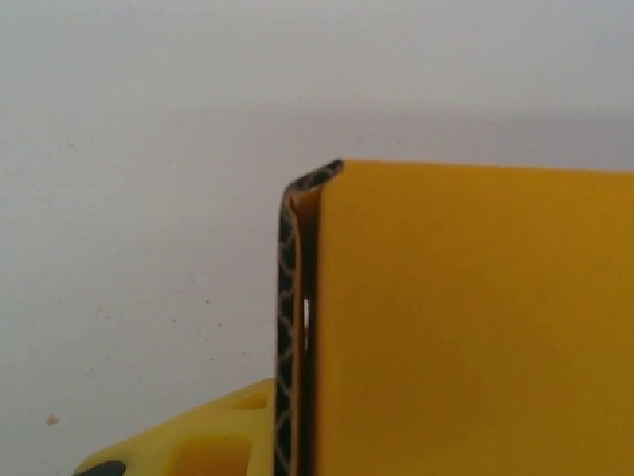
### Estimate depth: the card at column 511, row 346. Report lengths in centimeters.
6.3 cm

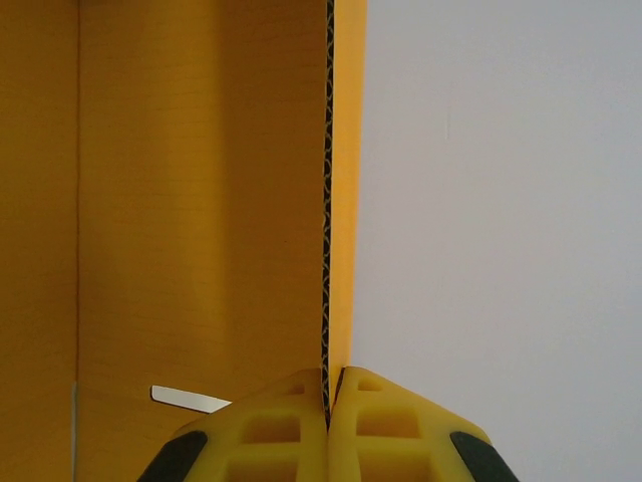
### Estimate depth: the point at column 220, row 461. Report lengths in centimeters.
5.7 cm

